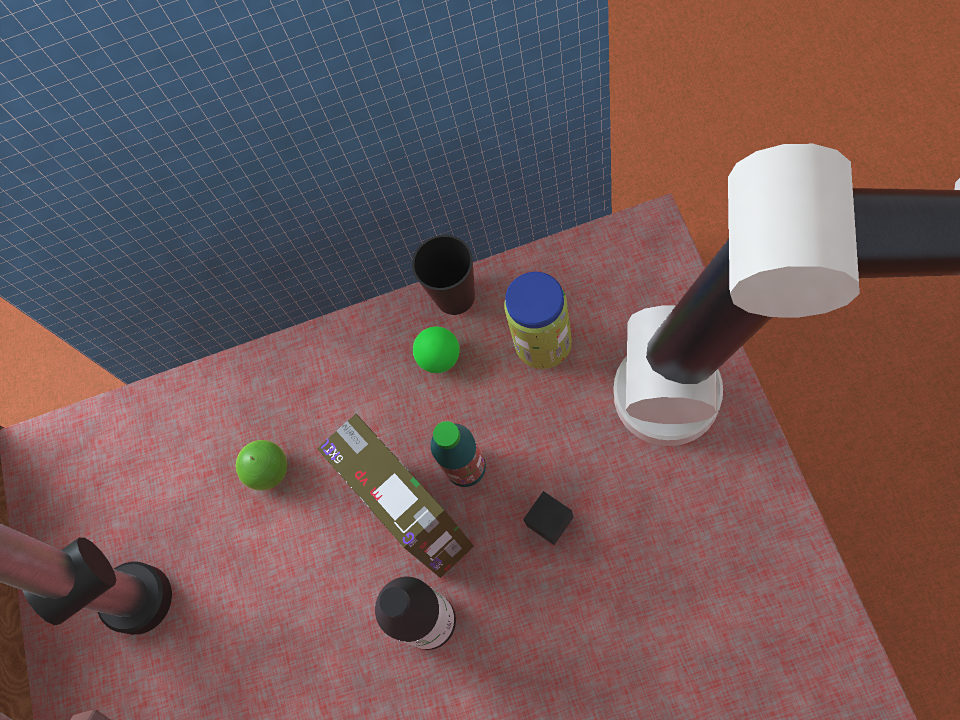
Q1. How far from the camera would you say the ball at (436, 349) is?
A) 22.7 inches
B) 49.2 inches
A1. B)

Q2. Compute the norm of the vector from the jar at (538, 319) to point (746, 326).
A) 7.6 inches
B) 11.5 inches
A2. B)

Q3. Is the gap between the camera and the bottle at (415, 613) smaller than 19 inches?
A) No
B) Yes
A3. A)

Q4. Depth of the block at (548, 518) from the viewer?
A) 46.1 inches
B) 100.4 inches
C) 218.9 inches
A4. A)

